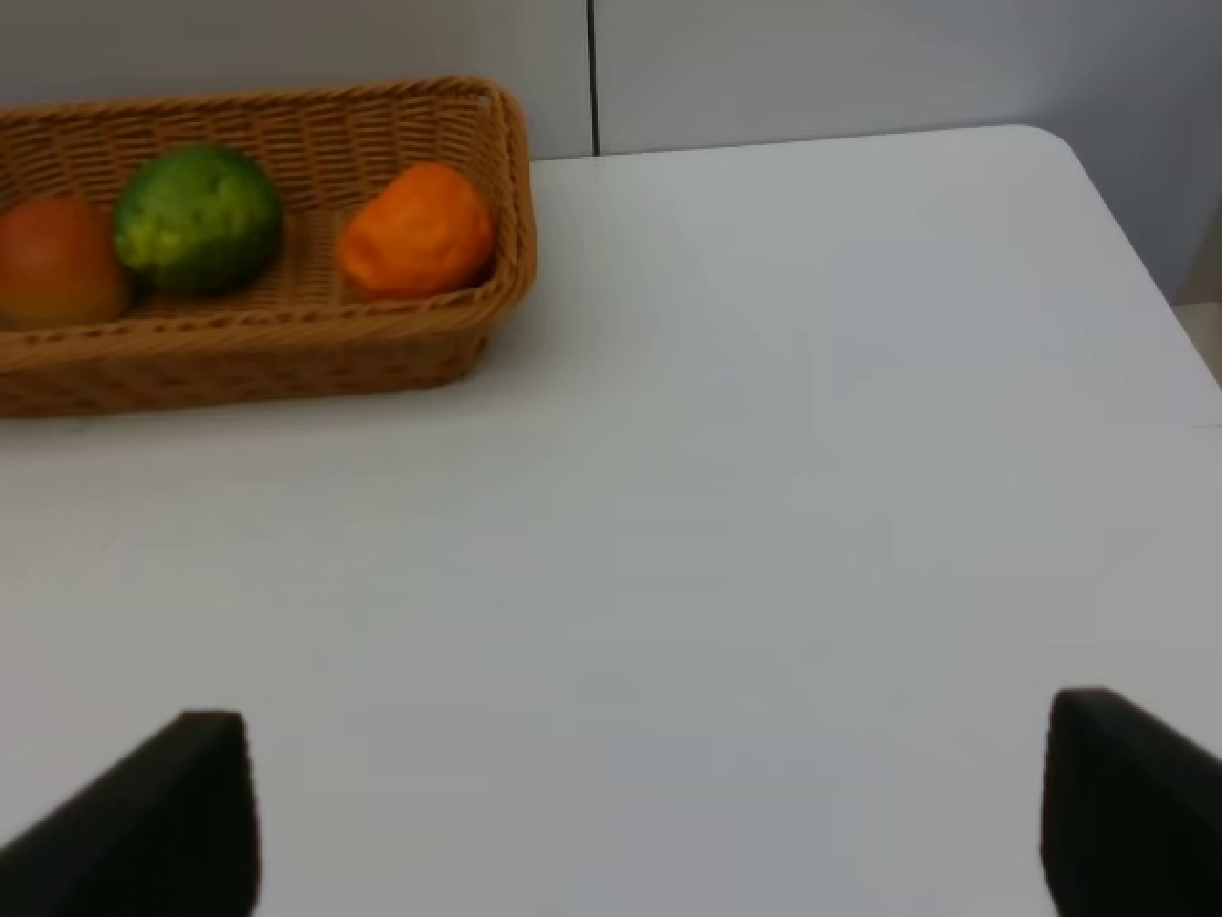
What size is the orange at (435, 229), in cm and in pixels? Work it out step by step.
Actual size ≈ 7.2 cm
Edge pixels: (364, 293), (478, 191)
Size in the image = √((478 − 364)² + (293 − 191)²) = 153 px
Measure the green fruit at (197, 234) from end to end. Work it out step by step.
Actual size ≈ 7.1 cm
Edge pixels: (197, 146), (197, 293)
Size in the image = 293 − 146 = 147 px
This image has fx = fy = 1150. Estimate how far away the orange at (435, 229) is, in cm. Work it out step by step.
Depth = focal length × actual size / size in the image = 1150 × 7.2 / 153 = 54.1 cm
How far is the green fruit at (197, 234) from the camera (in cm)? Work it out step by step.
Depth = focal length × actual size / size in the image = 1150 × 7.1 / 147 = 55.5 cm
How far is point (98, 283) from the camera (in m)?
0.56
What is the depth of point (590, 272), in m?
0.62
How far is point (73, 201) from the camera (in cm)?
56.7
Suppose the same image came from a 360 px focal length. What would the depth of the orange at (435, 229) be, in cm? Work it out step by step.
Depth = focal length × actual size / size in the image = 360 × 7.2 / 153 = 16.9 cm
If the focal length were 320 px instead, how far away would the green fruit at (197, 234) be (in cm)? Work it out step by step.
Depth = focal length × actual size / size in the image = 320 × 7.1 / 147 = 15.5 cm
